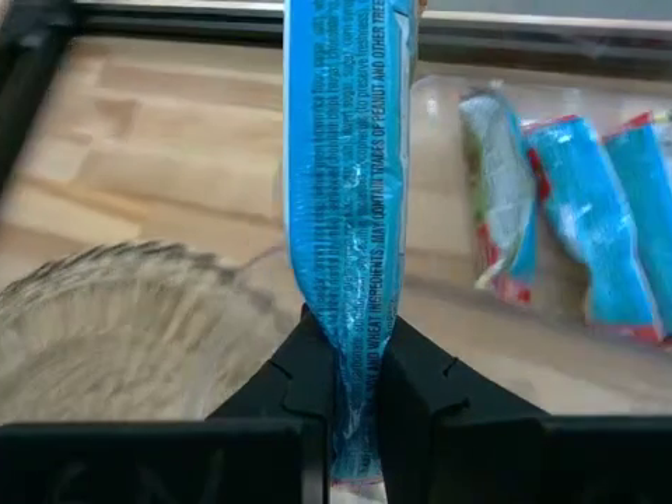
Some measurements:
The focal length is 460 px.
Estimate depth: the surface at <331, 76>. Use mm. About 87 millimeters
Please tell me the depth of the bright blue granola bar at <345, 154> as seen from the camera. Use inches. About 3.5 inches
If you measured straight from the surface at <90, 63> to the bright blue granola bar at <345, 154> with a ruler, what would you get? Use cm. About 42.2 centimeters
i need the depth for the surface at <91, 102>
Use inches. About 15.4 inches
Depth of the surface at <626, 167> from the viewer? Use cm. About 25.5 centimeters
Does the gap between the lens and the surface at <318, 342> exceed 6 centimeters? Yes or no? Yes
